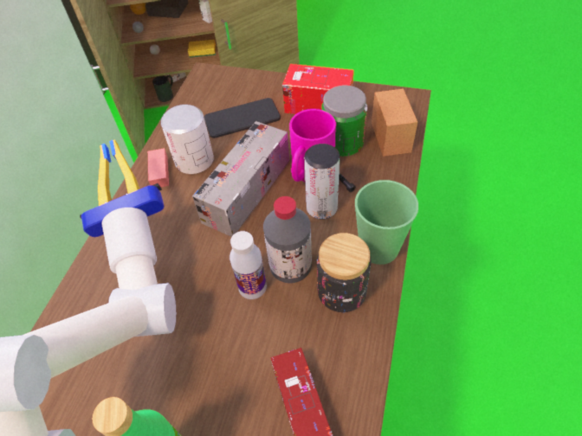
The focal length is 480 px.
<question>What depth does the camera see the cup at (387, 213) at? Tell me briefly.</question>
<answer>About 76.4 cm.</answer>
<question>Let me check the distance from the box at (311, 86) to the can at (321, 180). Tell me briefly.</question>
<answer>About 27.2 cm.</answer>
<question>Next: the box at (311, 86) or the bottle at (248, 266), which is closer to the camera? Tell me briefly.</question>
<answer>The closer one is the bottle.</answer>
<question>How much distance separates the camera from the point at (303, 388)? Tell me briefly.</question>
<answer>It's 61.9 cm away.</answer>
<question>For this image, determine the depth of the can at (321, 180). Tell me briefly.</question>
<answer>Estimated at 74.2 cm.</answer>
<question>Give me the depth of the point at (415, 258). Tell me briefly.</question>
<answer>152.7 cm.</answer>
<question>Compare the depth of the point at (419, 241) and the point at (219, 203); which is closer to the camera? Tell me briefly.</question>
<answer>Should be the point at (219, 203).</answer>
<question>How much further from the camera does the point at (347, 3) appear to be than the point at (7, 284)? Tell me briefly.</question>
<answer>Close to 136.2 cm.</answer>
